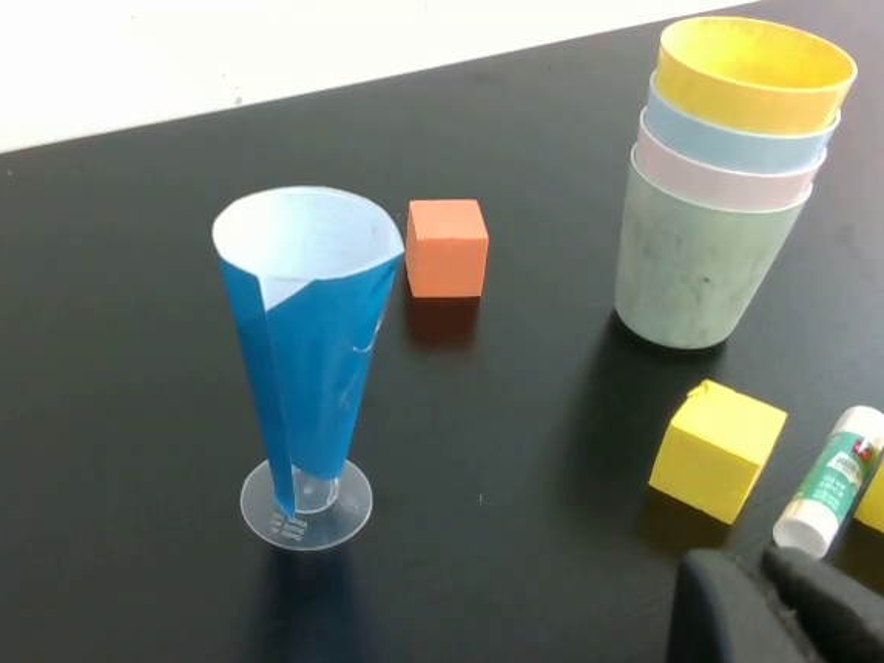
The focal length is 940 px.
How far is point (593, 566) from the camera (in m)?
0.365
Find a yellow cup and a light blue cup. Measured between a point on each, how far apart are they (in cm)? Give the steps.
Yellow cup: pixel (755, 60), depth ≈ 41.5 cm
Light blue cup: pixel (715, 145), depth ≈ 39.3 cm
Offset in the image plane ≈ 4.9 cm
Depth offset = 41.5 - 39.3 = 2.2 cm
Straight-line distance = √(offset in the image plane² + depth offset²) = √(4.9² + 2.2²) = 5.4 cm
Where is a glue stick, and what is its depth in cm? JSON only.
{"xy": [819, 504], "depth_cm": 37.5}
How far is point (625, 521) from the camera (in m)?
0.385
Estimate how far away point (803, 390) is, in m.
0.459
